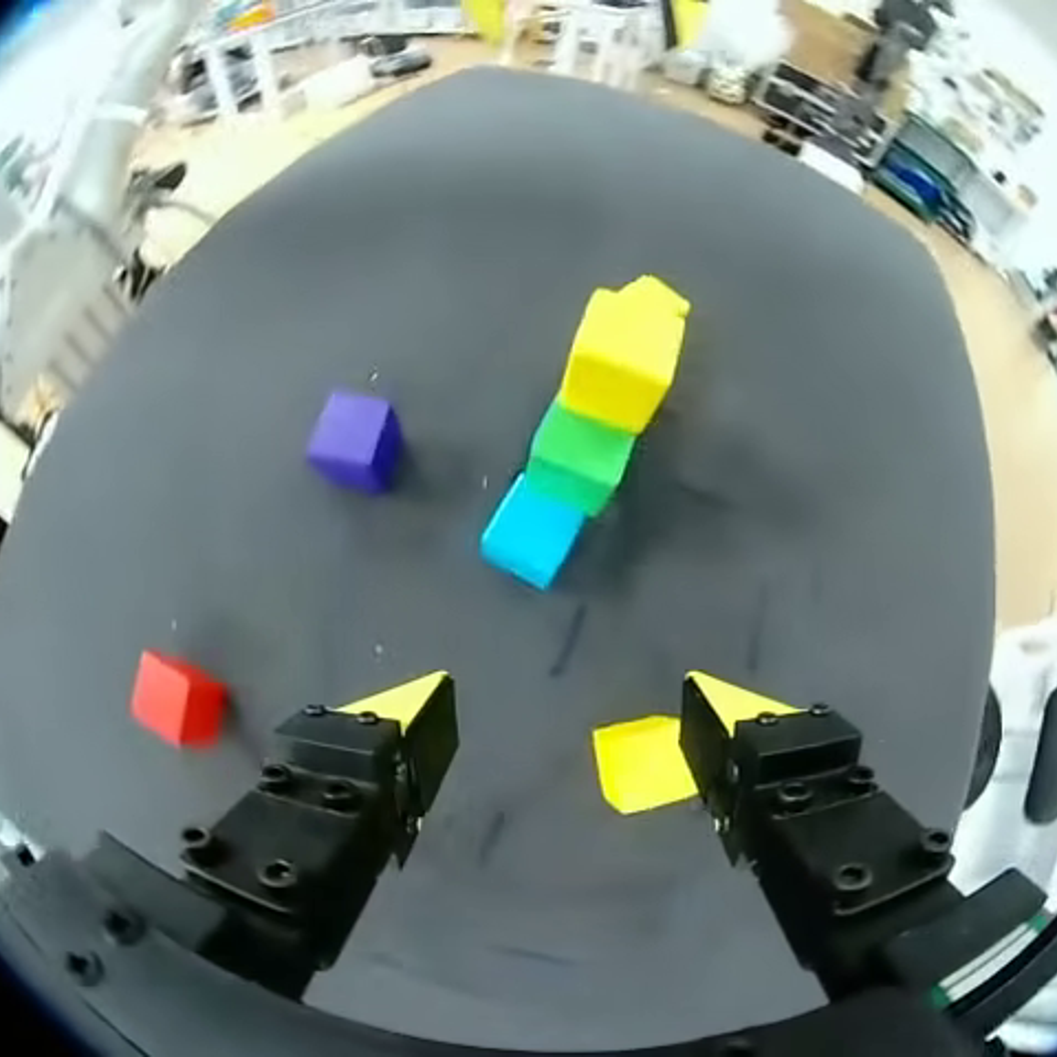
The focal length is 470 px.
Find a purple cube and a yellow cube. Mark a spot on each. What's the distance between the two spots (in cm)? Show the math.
Purple cube: pixel (357, 441), depth ≈ 16.6 cm
Yellow cube: pixel (622, 364), depth ≈ 12.8 cm
Offset across the image ≈ 10.1 cm
Depth offset = 16.6 - 12.8 = 3.8 cm
Total distance = sqrt(offset across the image^2 + depth offset^2) = sqrt(10.1^2 + 3.8^2) = 10.8 cm
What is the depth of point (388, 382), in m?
0.211
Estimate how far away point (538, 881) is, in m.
0.146
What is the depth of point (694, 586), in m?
0.203
